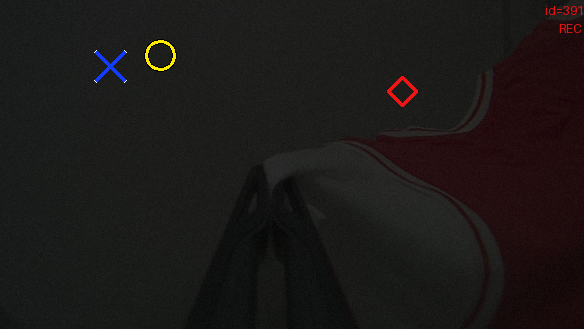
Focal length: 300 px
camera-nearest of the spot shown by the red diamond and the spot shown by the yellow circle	the spot shown by the yellow circle
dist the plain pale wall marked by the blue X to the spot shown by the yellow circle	73 millimeters
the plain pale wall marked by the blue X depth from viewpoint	404 millimeters
